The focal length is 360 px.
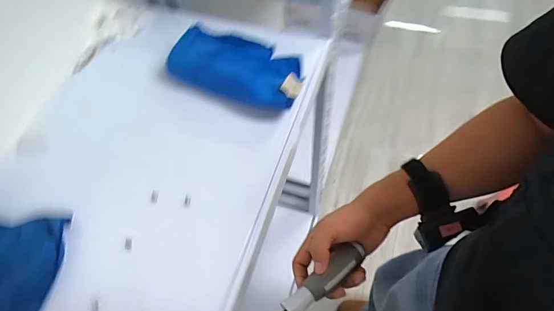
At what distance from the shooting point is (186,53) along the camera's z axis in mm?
567

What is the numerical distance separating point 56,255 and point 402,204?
1.391 ft

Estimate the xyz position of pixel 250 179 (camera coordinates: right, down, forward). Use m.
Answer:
(-0.039, 0.035, 0.541)

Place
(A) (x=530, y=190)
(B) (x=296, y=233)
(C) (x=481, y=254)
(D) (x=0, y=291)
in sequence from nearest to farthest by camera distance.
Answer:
(A) (x=530, y=190) < (C) (x=481, y=254) < (D) (x=0, y=291) < (B) (x=296, y=233)

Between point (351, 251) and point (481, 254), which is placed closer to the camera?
point (481, 254)

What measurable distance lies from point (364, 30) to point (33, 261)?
1.621 meters

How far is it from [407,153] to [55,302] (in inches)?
56.58

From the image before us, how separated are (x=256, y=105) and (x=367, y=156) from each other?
1082 mm

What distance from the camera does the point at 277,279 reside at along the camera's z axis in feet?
4.003

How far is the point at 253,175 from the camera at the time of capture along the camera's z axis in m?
0.540

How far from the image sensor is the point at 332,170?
151.8 cm

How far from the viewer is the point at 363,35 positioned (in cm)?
172.2

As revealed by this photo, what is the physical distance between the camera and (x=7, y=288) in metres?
0.410

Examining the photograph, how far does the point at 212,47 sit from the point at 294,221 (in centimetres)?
88.3

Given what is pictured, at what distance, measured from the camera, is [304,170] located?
1.356 metres

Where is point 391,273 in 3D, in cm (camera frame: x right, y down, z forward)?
(26.3, 26.9, 83.2)

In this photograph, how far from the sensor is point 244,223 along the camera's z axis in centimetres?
52.4

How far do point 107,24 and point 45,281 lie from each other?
1.469 ft

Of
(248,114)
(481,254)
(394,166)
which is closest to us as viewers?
(481,254)

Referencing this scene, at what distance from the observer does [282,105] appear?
0.521 meters

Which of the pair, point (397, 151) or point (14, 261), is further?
point (397, 151)

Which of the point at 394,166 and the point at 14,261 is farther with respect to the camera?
the point at 394,166

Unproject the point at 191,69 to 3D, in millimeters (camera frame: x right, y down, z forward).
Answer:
(-133, -133, 565)
